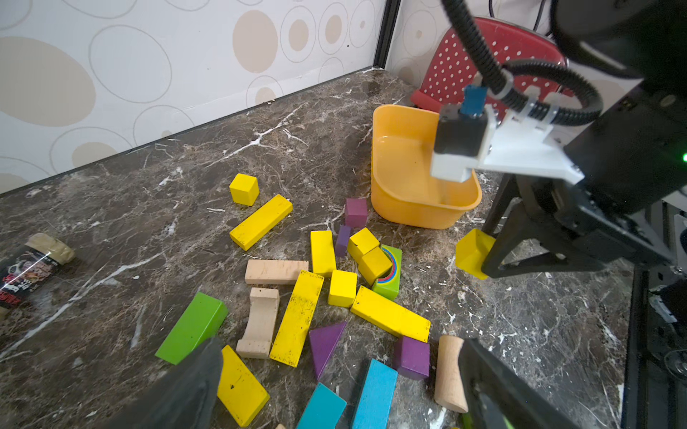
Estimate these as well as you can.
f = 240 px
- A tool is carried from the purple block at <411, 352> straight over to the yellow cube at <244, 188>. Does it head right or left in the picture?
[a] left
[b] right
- [a]
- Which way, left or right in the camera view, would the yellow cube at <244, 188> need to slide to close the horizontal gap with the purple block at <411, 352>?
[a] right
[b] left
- [a]
